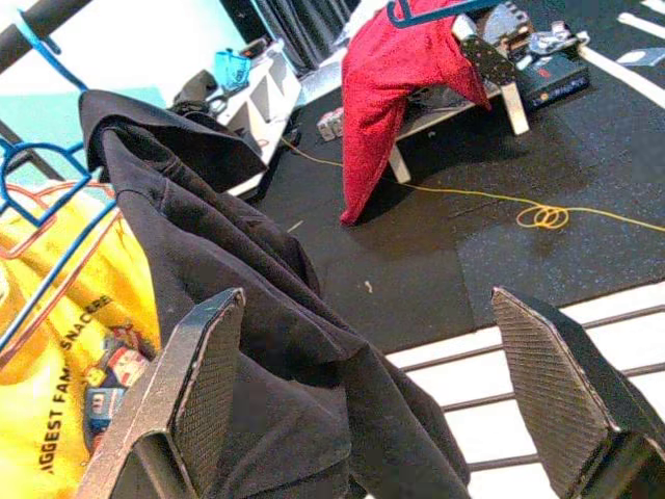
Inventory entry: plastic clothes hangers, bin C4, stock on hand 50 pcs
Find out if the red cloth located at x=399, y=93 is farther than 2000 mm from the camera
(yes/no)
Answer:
No
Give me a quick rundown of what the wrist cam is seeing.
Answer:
The gripper's two jaws are at the bottom, with a black garment hanging by the left one and a yellow printed garment further left among some hangers. Behind them, a red cloth is draped over a low white piece of furniture on a dark floor, with a yellow cord running across it. More assorted items sit on a white surface toward the back.
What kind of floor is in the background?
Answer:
Dark, speckled matting.
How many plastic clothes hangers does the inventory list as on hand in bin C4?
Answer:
The inventory lists 50 pcs on hand.
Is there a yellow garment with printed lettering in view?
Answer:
Yes, on the left.
